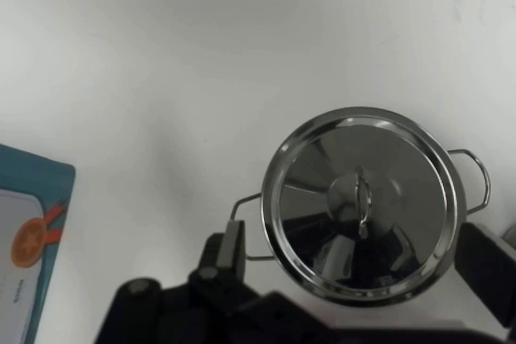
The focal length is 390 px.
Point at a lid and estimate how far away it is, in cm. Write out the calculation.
Pixel: (364, 212)
Edges: (335, 302), (388, 111)
Apparent span = √((388 − 335)² + (302 − 111)²) = 198 px
True span ≈ 9.7 cm
Distance from the camera = focal length × true span / apparent span = 390 × 9.7 / 198 = 19.1 cm
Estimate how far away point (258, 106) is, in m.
0.268
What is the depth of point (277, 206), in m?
0.192
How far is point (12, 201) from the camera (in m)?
0.209
